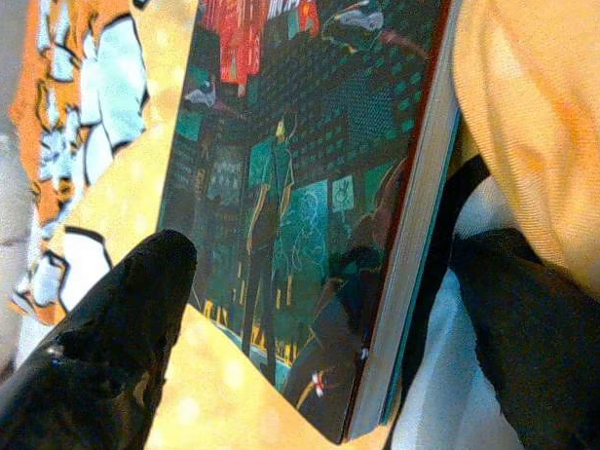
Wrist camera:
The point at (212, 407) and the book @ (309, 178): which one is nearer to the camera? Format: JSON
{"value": "book @ (309, 178)"}
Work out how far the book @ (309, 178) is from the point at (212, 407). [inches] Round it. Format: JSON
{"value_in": 4}
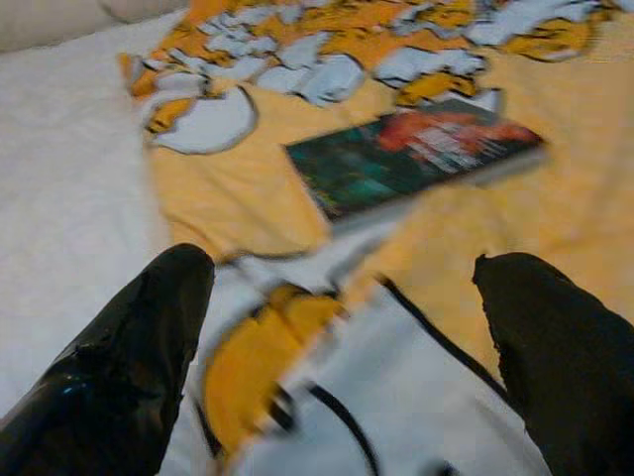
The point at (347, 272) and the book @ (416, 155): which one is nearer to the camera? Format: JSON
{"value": "point at (347, 272)"}
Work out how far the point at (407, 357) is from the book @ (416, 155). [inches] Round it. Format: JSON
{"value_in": 7}
